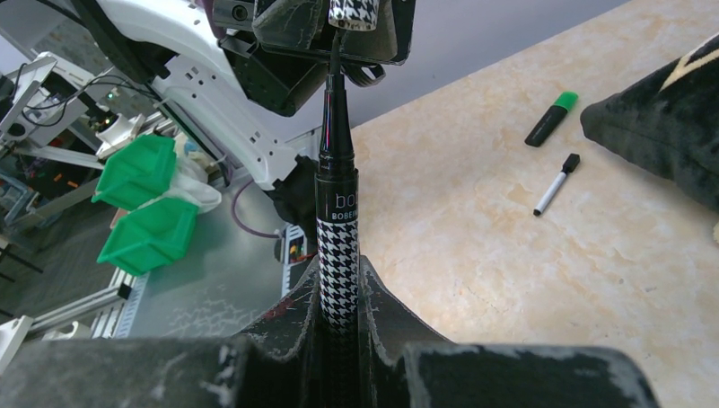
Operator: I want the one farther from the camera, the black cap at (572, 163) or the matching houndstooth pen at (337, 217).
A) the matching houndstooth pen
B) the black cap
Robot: B) the black cap
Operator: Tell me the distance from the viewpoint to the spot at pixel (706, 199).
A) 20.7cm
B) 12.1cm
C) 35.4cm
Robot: C) 35.4cm
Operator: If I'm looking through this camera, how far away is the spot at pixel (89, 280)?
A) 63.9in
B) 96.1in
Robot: B) 96.1in
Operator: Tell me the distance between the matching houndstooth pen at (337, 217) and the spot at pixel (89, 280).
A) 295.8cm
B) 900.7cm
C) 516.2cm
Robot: A) 295.8cm
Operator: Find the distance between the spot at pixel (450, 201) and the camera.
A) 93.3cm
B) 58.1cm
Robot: B) 58.1cm
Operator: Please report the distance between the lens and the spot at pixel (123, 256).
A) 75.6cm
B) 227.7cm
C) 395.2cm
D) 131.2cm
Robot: A) 75.6cm
